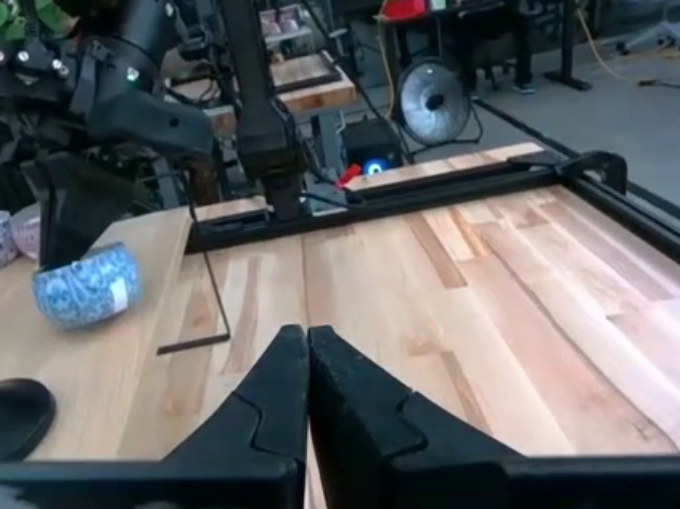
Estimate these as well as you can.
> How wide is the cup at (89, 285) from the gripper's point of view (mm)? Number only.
38
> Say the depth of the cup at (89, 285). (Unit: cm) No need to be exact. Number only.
29
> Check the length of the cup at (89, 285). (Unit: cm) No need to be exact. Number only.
6
